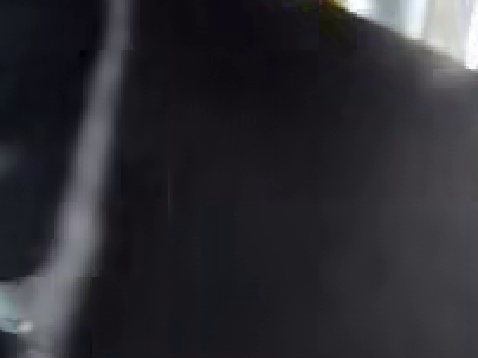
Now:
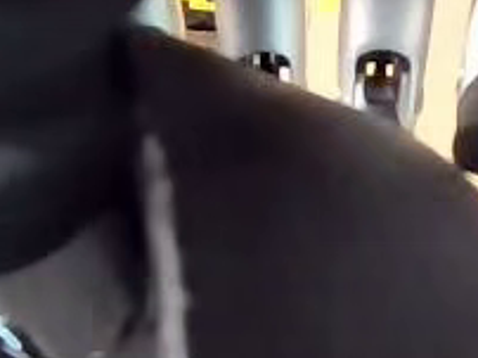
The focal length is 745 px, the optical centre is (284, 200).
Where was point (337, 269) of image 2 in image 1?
moved
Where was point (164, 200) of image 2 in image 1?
moved
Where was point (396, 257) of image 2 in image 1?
moved
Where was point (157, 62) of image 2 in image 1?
on the gripper
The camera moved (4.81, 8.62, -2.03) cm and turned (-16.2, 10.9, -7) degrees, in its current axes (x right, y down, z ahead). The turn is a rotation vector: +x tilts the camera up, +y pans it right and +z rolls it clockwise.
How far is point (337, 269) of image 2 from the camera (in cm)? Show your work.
In image 1: it moved, so can't triangulate
Estimated depth ≈ 6.5 cm
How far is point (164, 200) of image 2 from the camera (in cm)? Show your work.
In image 1: it moved, so can't triangulate
Estimated depth ≈ 6.5 cm
